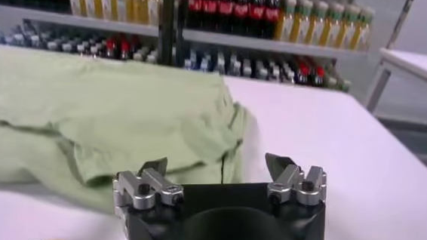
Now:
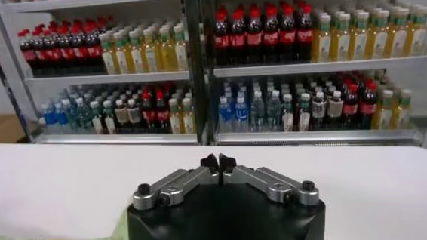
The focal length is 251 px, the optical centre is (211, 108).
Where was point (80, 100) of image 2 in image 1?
[36, 37]
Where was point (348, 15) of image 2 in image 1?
[311, 3]
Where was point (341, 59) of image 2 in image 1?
[299, 42]
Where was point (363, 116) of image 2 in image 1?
hidden
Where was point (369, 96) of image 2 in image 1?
[317, 81]
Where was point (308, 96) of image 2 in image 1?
[265, 72]
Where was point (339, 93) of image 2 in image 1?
[292, 74]
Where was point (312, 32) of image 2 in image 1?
[278, 13]
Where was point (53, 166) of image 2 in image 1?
[12, 61]
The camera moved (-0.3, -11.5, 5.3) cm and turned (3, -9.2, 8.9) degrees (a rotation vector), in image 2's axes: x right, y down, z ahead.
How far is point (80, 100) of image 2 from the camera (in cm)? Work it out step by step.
Match in image 1: (36, 37)
Lens distortion: small
Corrected for the turn = (36, 37) rotated by (-3, 9.2, -8.9) degrees = (85, 79)
Shift in y = 79 − 100 = -21 px
Pixels from centre = 79 − 108 = -29 px
Depth = (focal length × move down − pixels from centre × move ahead) ÷ shift = (251 × (-11.5) − (-29) × 5.3) ÷ (-21) = (-2886.5 − (-153.7)) ÷ (-21) = -2732.8 ÷ (-21) = 130.1 cm
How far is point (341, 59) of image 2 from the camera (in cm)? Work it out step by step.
Match in image 1: (299, 42)
Lens distortion: small
Corrected for the turn = (299, 42) rotated by (-3, 9.2, -8.9) degrees = (334, 35)
Shift in y = 35 − 59 = -24 px
Pixels from centre = 35 − 108 = -73 px
Depth = (focal length × move down − pixels from centre × move ahead) ÷ shift = (251 × (-11.5) − (-73) × 5.3) ÷ (-24) = (-2886.5 − (-386.9)) ÷ (-24) = -2499.6 ÷ (-24) = 104.1 cm
